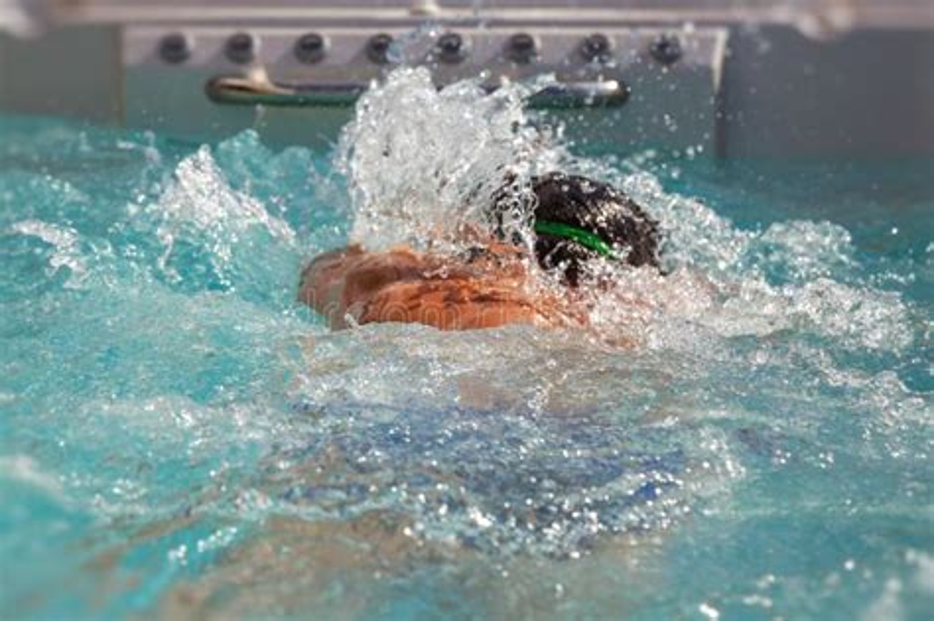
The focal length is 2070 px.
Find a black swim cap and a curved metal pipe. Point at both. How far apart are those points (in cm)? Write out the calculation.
Black swim cap: pixel (590, 225), depth ~ 308.9 cm
Curved metal pipe: pixel (351, 91), depth ~ 421.8 cm
Offset in the image plane ~ 52.6 cm
Depth offset = 421.8 - 308.9 = 112.9 cm
Total distance = sqrt(offset in the image plane**2 + depth offset**2) = sqrt(52.6**2 + 112.9**2) = 124.6 cm
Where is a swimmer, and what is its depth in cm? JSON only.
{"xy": [489, 269], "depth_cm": 311.1}
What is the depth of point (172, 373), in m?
2.938
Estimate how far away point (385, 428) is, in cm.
270.5
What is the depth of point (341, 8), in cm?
439.3
